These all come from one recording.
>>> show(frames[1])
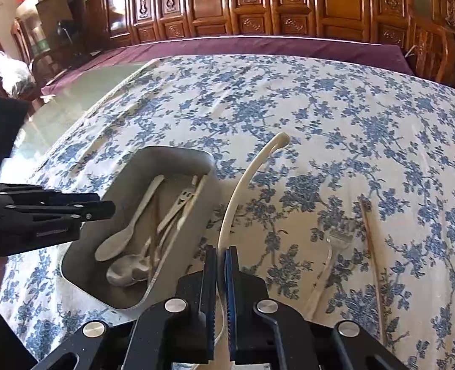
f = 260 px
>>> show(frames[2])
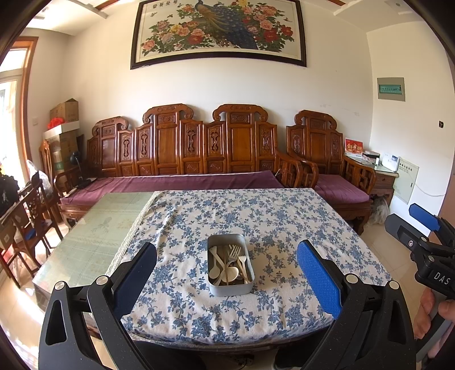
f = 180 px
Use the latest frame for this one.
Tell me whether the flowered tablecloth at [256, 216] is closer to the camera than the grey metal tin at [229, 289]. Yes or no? no
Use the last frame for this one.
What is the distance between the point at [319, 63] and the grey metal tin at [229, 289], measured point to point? The point at [319, 63] and the grey metal tin at [229, 289] sit about 211.7 cm from each other.
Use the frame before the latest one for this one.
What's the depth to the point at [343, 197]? The point at [343, 197] has a depth from the camera of 30.5 cm.
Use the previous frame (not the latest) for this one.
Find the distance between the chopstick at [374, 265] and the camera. The camera is separated from the chopstick at [374, 265] by 23.7 cm.
